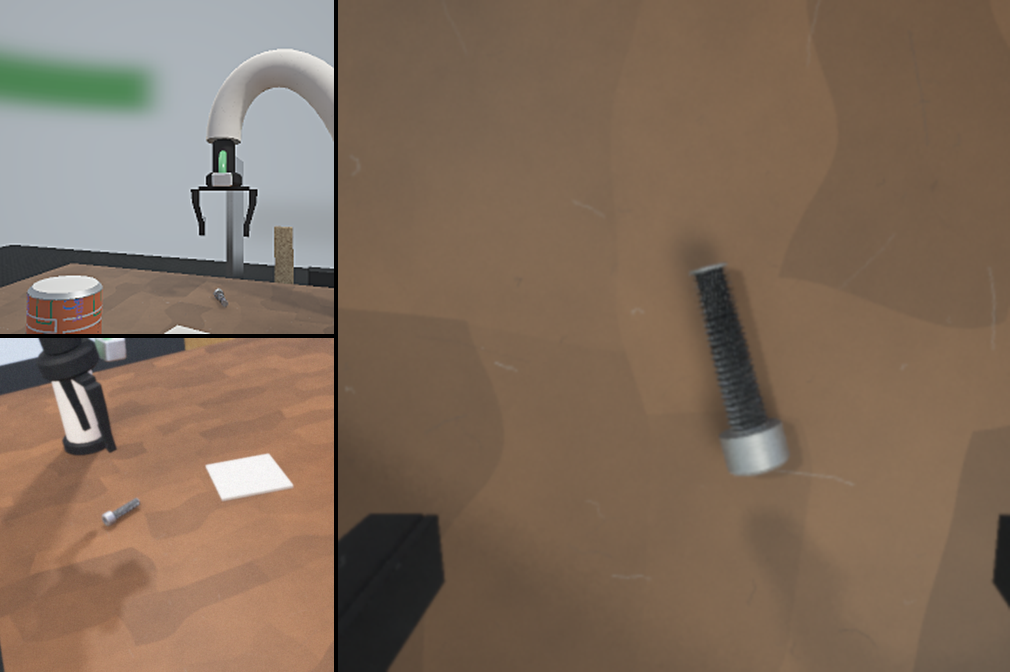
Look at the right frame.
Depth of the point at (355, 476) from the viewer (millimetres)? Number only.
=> 227
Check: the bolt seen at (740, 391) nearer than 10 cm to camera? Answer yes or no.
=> No.
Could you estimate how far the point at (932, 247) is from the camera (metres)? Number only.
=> 0.21
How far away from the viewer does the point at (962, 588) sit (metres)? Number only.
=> 0.22
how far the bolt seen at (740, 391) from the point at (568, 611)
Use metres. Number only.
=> 0.09
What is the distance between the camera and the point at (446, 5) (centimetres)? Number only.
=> 21
